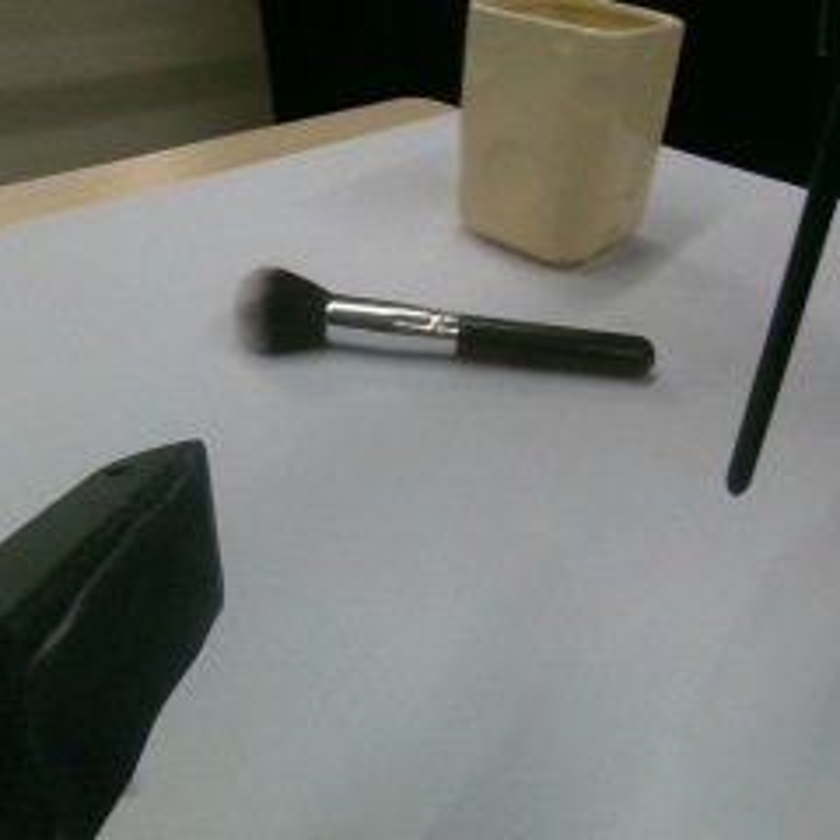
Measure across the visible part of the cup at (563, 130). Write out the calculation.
Real size ~ 9.4 cm
Opposite edges: (463, 123), (658, 138)
Size in the image = sqrt((658 - 463)**2 + (138 - 123)**2) = 196 px
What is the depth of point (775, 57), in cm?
86.1
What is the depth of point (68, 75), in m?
1.399
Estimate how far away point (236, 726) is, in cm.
17.5
